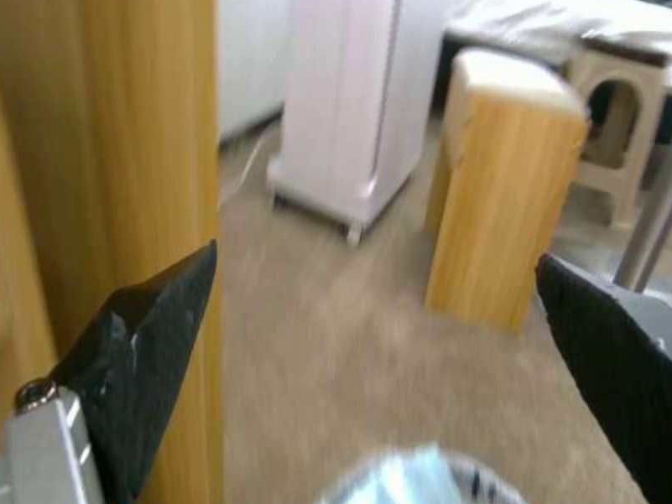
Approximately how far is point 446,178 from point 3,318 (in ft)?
3.39

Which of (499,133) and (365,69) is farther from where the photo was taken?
(365,69)

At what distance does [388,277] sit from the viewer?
1.07 meters

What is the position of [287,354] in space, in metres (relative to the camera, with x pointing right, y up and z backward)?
(-0.099, -0.156, -0.832)

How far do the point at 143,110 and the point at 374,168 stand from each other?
2.758 ft

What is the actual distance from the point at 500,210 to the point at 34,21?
0.81 metres

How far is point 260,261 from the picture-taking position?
1.05 m

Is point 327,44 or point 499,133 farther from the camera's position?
point 327,44

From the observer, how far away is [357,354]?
85.8 cm

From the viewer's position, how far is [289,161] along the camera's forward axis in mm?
1171

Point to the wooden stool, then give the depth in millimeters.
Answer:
[502, 191], 857 millimeters

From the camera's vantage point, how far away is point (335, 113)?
105.8 centimetres

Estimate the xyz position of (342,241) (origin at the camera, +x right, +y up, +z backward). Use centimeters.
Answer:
(1.9, 2.2, -117.7)

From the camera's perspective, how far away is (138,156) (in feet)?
0.94

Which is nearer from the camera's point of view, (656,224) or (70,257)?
(70,257)

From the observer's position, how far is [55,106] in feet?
1.00

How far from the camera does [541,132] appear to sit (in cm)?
80.2

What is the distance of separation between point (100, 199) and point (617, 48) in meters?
1.73
